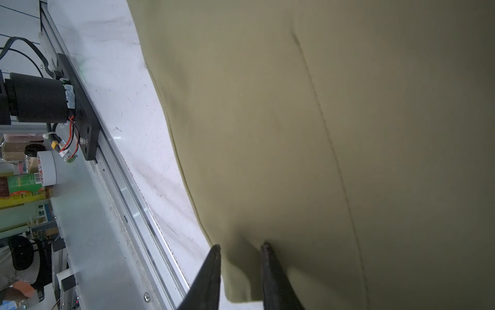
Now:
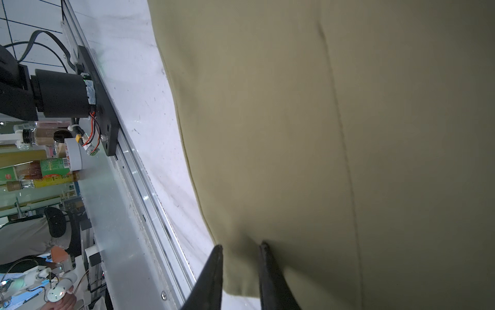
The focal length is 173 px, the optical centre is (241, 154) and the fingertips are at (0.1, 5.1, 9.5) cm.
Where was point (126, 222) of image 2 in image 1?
[106, 228]
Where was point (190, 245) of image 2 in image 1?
[174, 234]
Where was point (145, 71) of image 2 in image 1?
[127, 69]
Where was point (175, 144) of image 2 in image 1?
[158, 132]
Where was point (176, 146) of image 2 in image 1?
[158, 134]
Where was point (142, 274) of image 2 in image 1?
[122, 281]
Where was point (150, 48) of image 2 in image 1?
[132, 46]
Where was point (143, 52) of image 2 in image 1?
[125, 51]
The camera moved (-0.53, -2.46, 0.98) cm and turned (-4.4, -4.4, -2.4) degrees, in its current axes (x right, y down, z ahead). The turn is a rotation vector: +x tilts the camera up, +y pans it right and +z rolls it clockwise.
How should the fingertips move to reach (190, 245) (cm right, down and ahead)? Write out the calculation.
Match in image 1: (174, 234)
Lens distortion: small
With the camera's turn undone = (174, 234) rotated by (4.4, 4.4, 2.4) degrees = (188, 214)
Disparity in y = 214 − 245 = -31 px
Pixels from centre = 214 − 154 = 60 px
Depth = (focal length × move down − pixels from centre × move ahead) ÷ disparity = (173 × (-2.46) − 60 × 0.98) ÷ (-31) = (-425.58 − 58.8) ÷ (-31) = -484.38 ÷ (-31) = 15.6 cm
Right of the camera ≈ -4.6 cm
Down from the camera ≈ 7.6 cm
From the fingertips = (right, down, depth) − fingertips = (-4.6, 7.6, 15.6) − (0.1, 5.1, 9.5) = (-4.7, 2.5, 6.1) cm
Between the fingers? no
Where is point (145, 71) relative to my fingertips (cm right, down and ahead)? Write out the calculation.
Match in image 1: (127, 69)
Lens distortion: small
With the camera's turn undone = (127, 69) rotated by (4.4, 4.4, 2.4) degrees = (145, 52)
Disparity in y = 52 − 71 = -19 px
Pixels from centre = 52 − 154 = -102 px
Depth = (focal length × move down − pixels from centre × move ahead) ÷ disparity = (173 × (-2.46) − (-102) × 0.98) ÷ (-19) = (-425.58 − (-99.96)) ÷ (-19) = -325.62 ÷ (-19) = 17.1 cm
Right of the camera ≈ -9.5 cm
Down from the camera ≈ -7.7 cm
From the fingertips = (right, down, depth) − fingertips = (-9.5, -7.7, 17.1) − (0.1, 5.1, 9.5) = (-9.6, -12.8, 7.6) cm
Between the fingers? no
